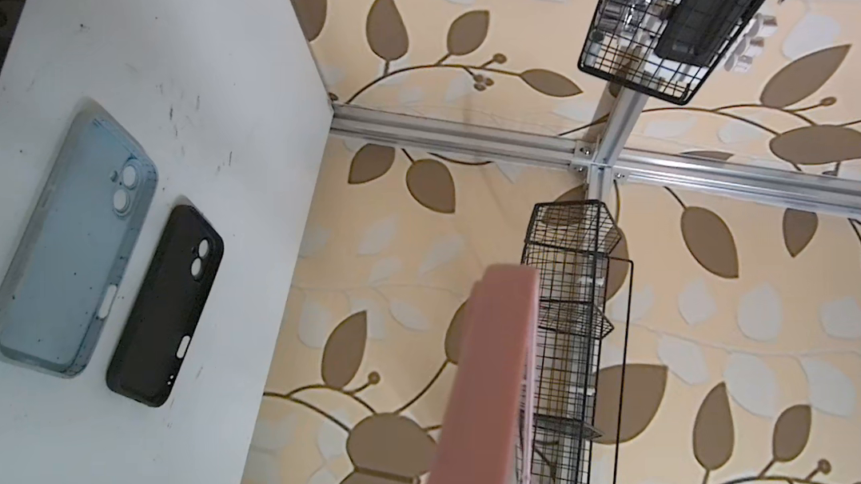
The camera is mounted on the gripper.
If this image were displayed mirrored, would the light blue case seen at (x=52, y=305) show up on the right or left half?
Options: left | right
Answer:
right
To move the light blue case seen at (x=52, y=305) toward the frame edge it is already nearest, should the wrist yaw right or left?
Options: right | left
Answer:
right
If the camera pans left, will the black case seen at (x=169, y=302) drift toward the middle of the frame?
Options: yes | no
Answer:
yes
